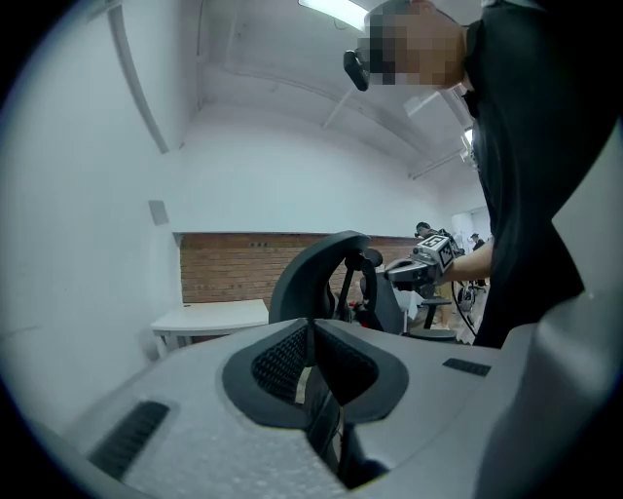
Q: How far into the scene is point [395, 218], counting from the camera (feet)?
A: about 7.5 ft
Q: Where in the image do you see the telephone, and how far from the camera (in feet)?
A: I can't find the telephone in this picture.
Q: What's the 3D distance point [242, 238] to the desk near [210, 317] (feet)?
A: about 2.6 ft
